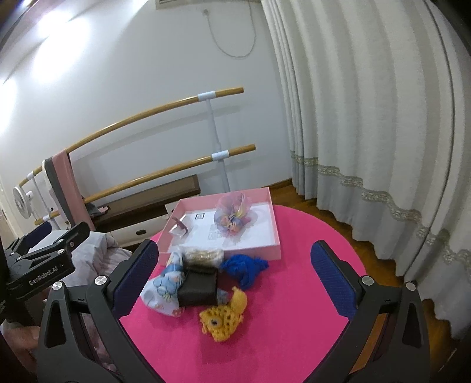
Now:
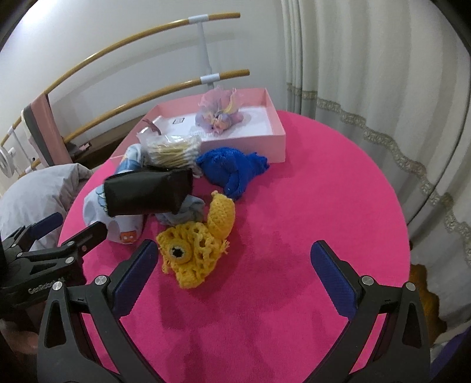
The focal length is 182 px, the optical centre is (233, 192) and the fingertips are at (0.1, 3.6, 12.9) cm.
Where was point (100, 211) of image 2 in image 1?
[159, 299]
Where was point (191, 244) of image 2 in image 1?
[222, 318]
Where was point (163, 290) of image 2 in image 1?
[203, 343]
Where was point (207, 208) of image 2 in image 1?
[230, 297]
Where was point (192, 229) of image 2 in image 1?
[222, 310]
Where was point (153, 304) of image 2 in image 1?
[196, 351]
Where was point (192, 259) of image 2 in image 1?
[222, 325]
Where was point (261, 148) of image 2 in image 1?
[263, 254]
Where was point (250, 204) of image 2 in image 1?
[256, 291]
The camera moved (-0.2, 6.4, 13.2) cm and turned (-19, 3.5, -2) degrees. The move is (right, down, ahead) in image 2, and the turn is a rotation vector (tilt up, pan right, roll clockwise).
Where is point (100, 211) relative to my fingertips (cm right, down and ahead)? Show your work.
Same point in image 1: (159, 299)
Lens distortion: too large to triangulate
Depth by eye ≈ 16.1 cm
Right of the camera ≈ -14.8 cm
Down from the camera ≈ 2.2 cm
Offset = (right, down, depth) - fingertips = (-14.8, 2.2, 16.1) - (0.1, 3.6, 12.9) = (-14.9, -1.4, 3.2) cm
Is that point where the fingertips would close? no
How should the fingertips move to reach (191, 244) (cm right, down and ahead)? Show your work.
Same point in image 1: (222, 318)
Lens distortion: too large to triangulate
Depth by eye ≈ 15.8 cm
Right of the camera ≈ -3.9 cm
Down from the camera ≈ 4.8 cm
Offset = (right, down, depth) - fingertips = (-3.9, 4.8, 15.8) - (0.1, 3.6, 12.9) = (-4.0, 1.2, 2.9) cm
Is that point where the fingertips would close? no
